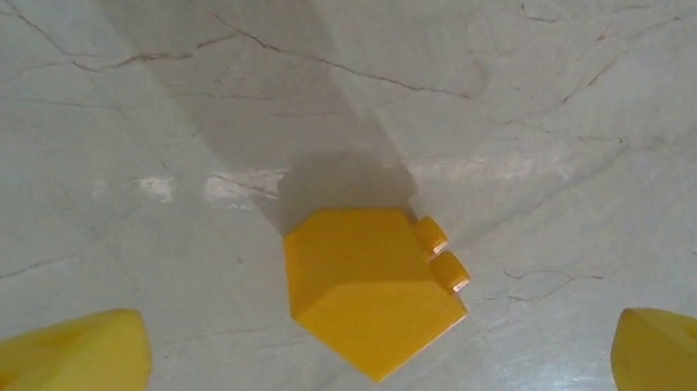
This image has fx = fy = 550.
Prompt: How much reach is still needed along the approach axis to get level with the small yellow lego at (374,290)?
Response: 24mm

